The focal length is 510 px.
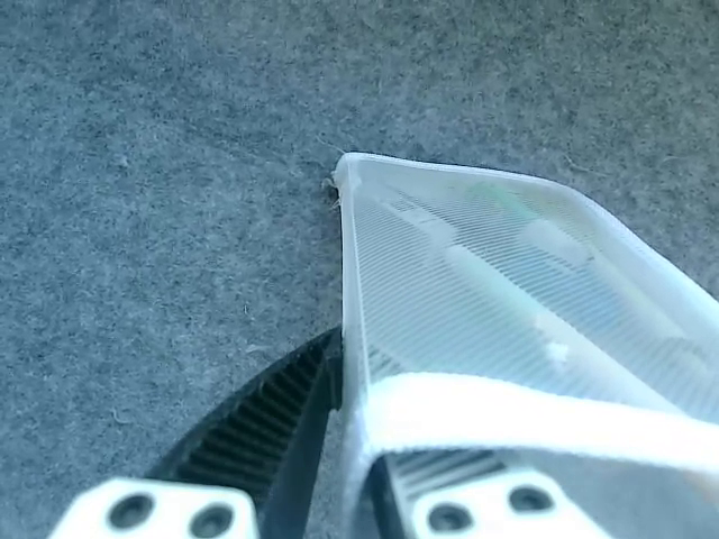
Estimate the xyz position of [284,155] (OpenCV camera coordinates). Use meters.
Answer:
(-0.040, -0.062, 0.279)

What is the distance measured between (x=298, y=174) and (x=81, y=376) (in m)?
0.155

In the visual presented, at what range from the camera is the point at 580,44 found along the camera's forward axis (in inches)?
11.46

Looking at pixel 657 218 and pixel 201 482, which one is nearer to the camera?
pixel 201 482

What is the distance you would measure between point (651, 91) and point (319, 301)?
222mm

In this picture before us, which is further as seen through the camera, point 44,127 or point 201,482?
point 44,127

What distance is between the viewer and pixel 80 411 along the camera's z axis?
0.263m

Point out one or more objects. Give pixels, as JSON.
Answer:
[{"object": "pouch", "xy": [506, 303]}]

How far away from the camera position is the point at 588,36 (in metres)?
0.292

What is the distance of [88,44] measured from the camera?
28.1cm

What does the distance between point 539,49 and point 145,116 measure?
223 mm

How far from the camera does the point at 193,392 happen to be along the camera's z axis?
26.6 centimetres

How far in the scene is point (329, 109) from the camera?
282 millimetres

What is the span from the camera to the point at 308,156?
28.0 centimetres

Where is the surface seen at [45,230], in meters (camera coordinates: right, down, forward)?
(-0.166, -0.020, 0.271)

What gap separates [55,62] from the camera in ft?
0.917

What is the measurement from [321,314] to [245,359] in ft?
0.152

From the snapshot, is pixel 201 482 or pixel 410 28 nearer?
pixel 201 482
